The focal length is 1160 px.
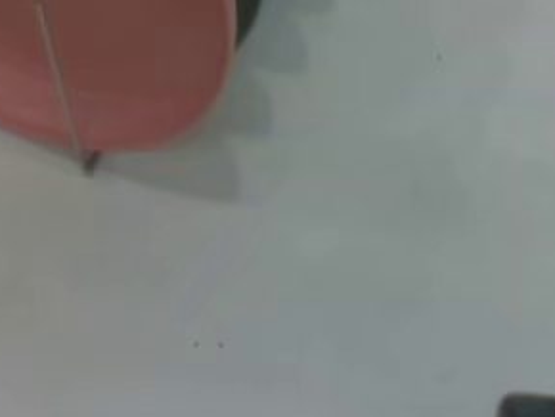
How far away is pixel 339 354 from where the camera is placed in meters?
0.465

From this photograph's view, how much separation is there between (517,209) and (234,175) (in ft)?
0.406

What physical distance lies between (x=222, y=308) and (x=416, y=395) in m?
0.084

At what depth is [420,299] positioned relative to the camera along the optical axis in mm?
480

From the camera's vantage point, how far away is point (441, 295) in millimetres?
482

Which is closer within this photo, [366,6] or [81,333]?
[81,333]

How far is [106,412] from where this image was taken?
0.445 meters

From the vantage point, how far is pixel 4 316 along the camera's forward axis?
460 mm

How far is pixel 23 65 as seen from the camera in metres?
0.494

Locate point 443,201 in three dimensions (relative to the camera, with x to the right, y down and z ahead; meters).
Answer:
(0.072, -0.003, 0.505)

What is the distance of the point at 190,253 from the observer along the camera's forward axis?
48.1 centimetres

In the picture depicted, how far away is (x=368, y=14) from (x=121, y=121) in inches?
5.51

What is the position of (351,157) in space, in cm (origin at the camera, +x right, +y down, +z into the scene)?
(3.2, -2.2, 51.2)

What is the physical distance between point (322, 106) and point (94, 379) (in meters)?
0.163

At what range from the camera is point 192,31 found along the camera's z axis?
1.392 ft

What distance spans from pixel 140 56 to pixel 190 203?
71mm

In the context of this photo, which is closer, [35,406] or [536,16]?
[35,406]

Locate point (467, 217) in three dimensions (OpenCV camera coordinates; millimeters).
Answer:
(82, 4, 502)

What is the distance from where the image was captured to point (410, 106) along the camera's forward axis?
0.529 m

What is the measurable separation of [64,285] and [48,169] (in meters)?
0.056
